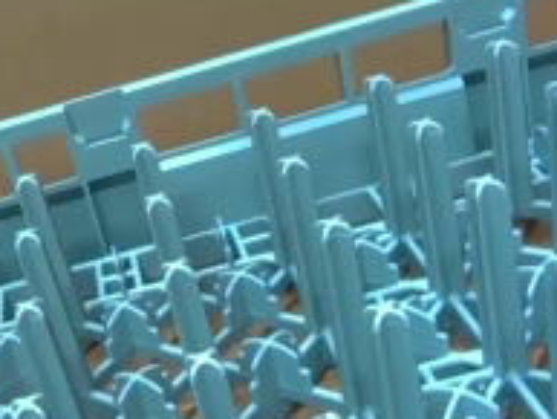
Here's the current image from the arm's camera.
Which one is closer to the lens, pixel x=454, y=137 or pixel x=402, y=325, in this image? -> pixel x=402, y=325
Does pixel x=82, y=169 sit beyond the 200 mm mark from the camera? Reply YES or NO. -> YES
Pixel x=145, y=278: more than 900 mm from the lens or not? Reply YES or NO. -> NO
Pixel x=292, y=209 is how far from the camera? I need it in mm. -> about 389 mm
